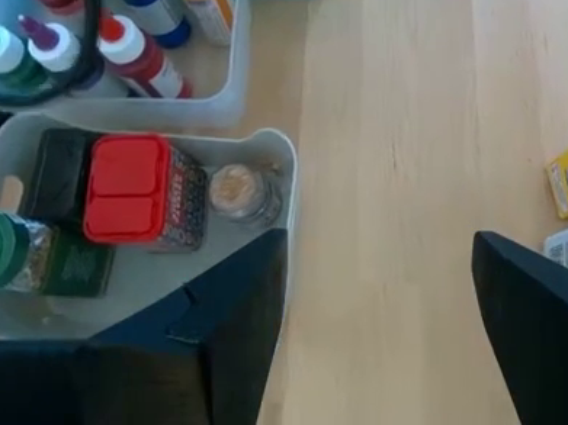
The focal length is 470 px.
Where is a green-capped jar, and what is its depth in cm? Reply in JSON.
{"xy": [0, 251], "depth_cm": 24.2}
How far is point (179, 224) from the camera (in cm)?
31.2
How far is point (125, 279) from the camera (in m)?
0.343
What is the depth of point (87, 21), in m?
0.289
